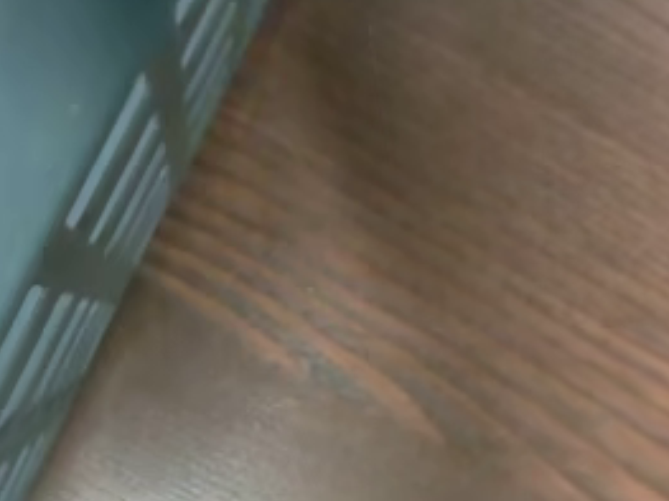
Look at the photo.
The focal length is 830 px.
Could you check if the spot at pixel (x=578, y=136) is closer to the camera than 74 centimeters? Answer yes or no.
yes

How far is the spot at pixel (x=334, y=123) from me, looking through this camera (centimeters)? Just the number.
32.7

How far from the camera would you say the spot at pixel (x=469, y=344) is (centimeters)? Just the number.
32.0

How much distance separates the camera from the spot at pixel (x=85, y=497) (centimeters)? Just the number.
29.9

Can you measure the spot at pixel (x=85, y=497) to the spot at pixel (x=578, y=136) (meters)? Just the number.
0.237

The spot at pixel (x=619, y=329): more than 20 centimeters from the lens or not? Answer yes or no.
yes

